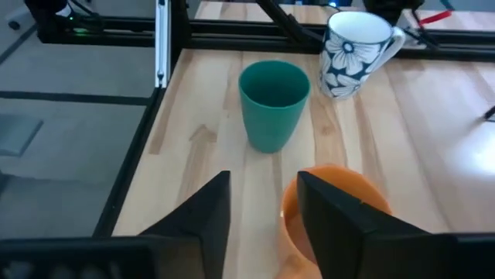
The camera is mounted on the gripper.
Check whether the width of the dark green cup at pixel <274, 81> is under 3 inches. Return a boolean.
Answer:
True
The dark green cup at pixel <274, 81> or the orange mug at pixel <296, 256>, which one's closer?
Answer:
The orange mug, by the look of it.
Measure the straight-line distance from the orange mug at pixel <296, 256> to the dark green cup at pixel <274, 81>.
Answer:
I get 19.9 centimetres.
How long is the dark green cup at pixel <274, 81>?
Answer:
Probably 11.4 centimetres.
